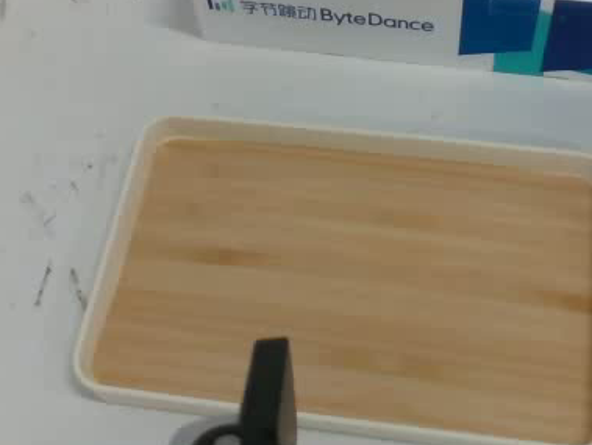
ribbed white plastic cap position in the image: ribbed white plastic cap not found
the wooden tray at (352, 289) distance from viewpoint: 22.1 inches
